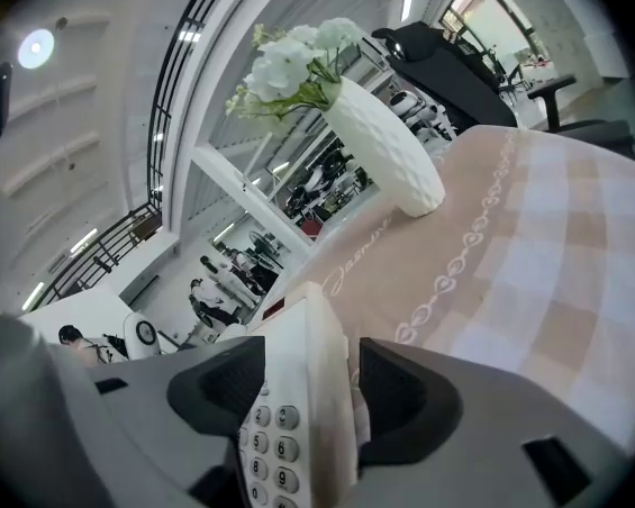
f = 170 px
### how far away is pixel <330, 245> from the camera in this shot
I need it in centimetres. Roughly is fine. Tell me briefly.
The camera sees pixel <330, 245> at a depth of 41 cm.

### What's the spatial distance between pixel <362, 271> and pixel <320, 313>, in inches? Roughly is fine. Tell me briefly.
As the crow flies, pixel <362, 271> to pixel <320, 313> is 5 in.

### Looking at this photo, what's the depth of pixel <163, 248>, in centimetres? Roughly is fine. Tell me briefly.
The distance from the camera to pixel <163, 248> is 292 cm.

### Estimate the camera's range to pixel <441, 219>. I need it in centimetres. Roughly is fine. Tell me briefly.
Along the camera's viewing axis, pixel <441, 219> is 17 cm out.

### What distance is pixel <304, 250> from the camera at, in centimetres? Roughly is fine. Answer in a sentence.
From where the picture was taken, pixel <304, 250> is about 228 cm away.

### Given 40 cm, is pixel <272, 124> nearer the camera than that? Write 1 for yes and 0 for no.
1

